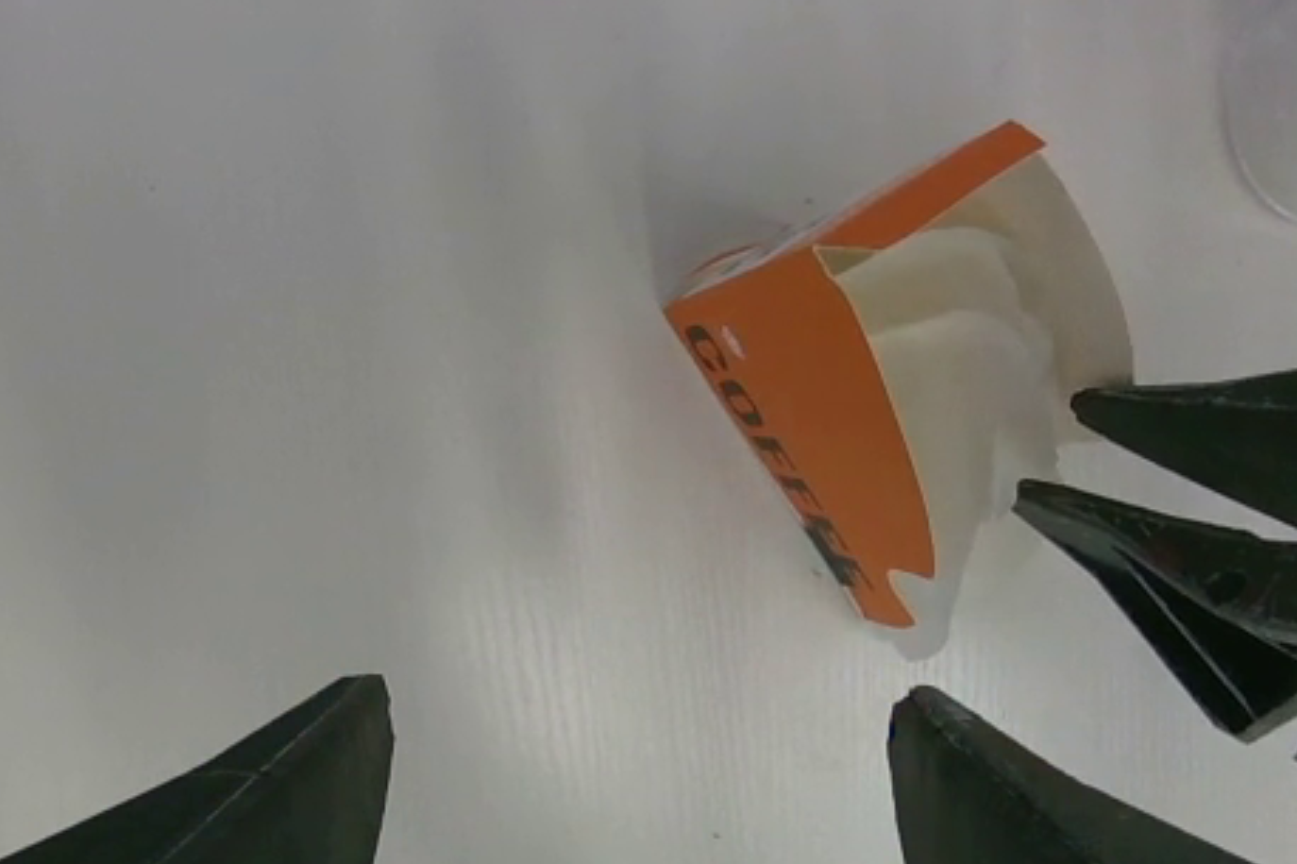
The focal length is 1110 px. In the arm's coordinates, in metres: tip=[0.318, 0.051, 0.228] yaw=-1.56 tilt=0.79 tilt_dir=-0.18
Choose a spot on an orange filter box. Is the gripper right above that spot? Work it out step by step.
Orange filter box: pixel (899, 352)
Spot straight below the gripper: (516, 572)
Error right in the image ≈ 0.080 m
Error up in the image ≈ 0.059 m
Image right, in the arm's axes = (cos(yaw), sin(yaw)) = (cos(-1.56), sin(-1.56)) = (0.011, -1.000)
Image up, in the arm's axes = (-sin(yaw), cos(yaw)) = (1.000, 0.011)
Move = error right × image right + error up × image up = 0.080 × (0.011, -1.000) + 0.059 × (1.000, 0.011) = (0.060, -0.079) m
Goal = tip + move = (0.318, 0.051) + (0.060, -0.079) = (0.378, -0.028) m
Distance to move = √(0.060² + (-0.079)²) = 0.099 m
Lined up (within 0.02 m)? 0.099 ≥ 0.02, so no
